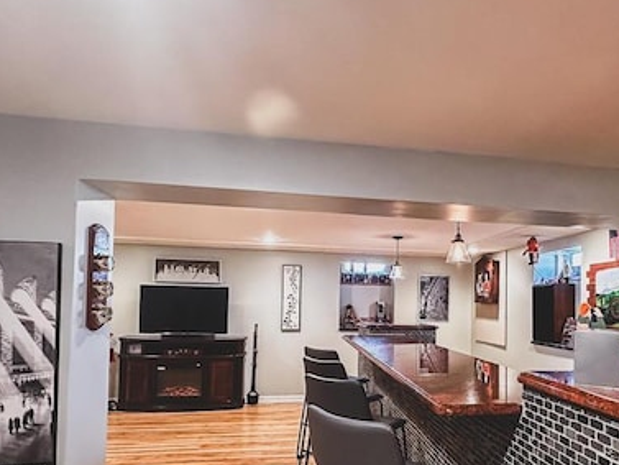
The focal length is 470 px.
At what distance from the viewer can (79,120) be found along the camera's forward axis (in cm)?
231

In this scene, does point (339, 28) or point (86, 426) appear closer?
point (339, 28)

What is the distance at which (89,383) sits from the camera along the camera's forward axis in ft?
7.49

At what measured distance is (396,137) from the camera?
91.1 inches

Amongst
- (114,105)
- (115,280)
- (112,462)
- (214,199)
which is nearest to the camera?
(114,105)

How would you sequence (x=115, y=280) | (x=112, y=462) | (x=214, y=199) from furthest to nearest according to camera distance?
(x=115, y=280) > (x=112, y=462) > (x=214, y=199)

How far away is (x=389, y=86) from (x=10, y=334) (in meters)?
1.84

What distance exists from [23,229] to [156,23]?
118 centimetres

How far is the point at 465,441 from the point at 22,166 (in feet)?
7.37

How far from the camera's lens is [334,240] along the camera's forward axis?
6031 millimetres

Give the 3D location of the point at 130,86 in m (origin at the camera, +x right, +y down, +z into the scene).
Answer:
(-0.65, -0.53, 1.96)

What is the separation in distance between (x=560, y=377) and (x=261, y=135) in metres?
1.70

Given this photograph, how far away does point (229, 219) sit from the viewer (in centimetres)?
491

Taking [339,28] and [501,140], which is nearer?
[339,28]

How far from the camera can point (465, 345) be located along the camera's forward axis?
7.06 meters

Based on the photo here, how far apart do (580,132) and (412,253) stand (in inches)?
199

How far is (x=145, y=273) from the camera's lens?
7.01 metres

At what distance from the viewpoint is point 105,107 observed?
2.17 meters

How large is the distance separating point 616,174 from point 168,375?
5.78 metres

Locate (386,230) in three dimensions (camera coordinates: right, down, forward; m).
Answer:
(0.87, 0.00, 5.16)

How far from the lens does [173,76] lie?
185 cm

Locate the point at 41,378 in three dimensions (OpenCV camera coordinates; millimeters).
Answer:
(-1112, 632, 2102)
